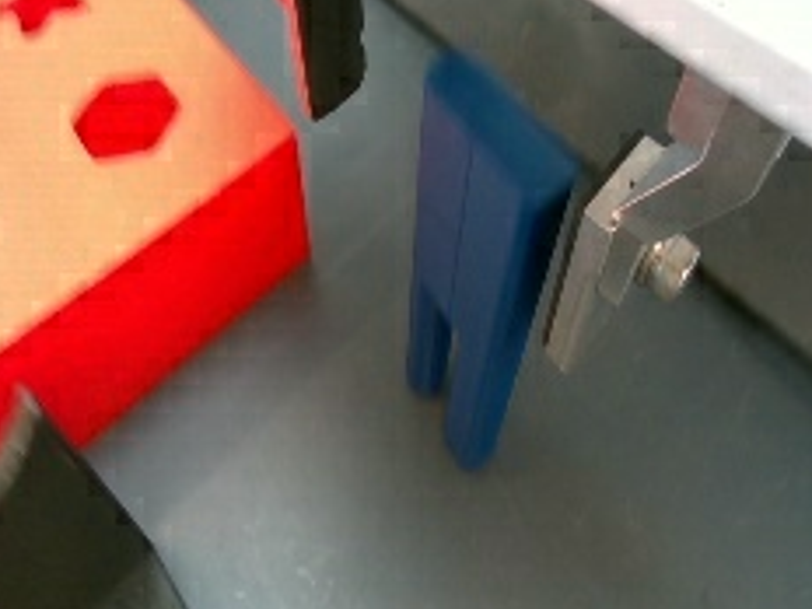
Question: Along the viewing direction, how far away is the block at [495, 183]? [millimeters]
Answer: 113 mm

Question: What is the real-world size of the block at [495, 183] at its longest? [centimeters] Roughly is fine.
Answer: 10 cm

